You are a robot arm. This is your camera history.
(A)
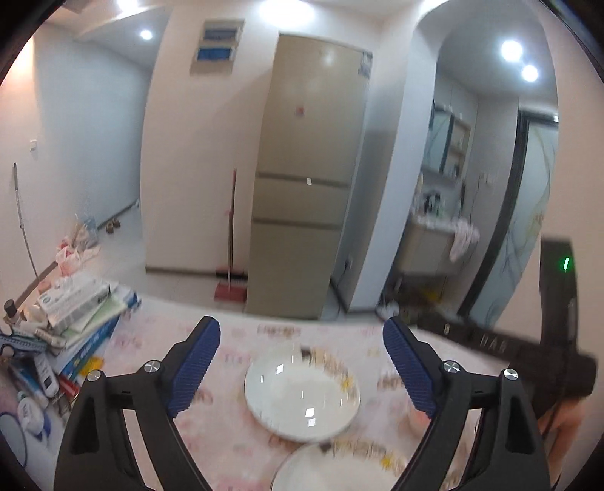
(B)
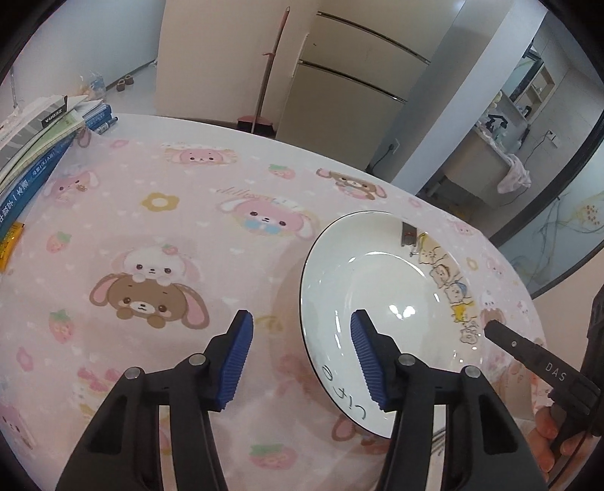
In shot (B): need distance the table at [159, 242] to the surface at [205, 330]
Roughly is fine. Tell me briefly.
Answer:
About 3 inches, straight-line.
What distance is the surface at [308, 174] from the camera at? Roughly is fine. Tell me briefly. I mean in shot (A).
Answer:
It's 46 inches away.
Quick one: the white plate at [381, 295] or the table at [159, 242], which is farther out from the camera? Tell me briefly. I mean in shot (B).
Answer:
The farther one is the white plate.
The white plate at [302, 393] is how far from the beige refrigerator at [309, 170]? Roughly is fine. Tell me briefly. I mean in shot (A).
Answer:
Best guess: 41 inches.
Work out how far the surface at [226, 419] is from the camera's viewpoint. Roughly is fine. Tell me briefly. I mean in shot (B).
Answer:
It's about 5 inches away.
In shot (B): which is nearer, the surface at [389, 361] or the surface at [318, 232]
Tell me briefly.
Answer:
The surface at [389, 361].
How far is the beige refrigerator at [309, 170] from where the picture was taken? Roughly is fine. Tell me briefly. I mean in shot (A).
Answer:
I'd estimate 46 inches.
